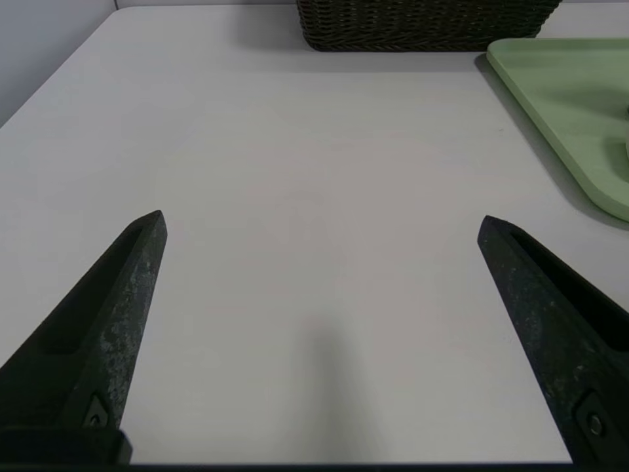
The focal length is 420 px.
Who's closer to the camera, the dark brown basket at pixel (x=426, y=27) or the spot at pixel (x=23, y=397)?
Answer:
That's the spot at pixel (x=23, y=397).
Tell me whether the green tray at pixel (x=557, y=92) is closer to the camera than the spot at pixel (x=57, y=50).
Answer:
Yes.
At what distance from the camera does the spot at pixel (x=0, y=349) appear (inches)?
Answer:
Somewhere near 7.3 in.
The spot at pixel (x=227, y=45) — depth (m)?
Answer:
Roughly 0.452 m.
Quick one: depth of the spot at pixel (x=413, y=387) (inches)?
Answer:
Looks like 7.1 in.
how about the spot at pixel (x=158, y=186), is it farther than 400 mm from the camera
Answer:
No.
